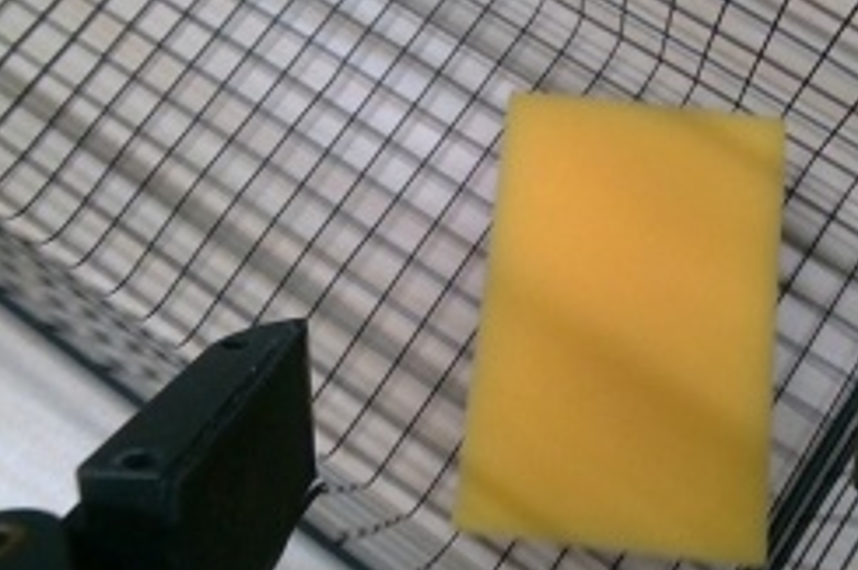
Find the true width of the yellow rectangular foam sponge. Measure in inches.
roughly 2.6 inches
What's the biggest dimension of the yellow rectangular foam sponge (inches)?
roughly 4.1 inches
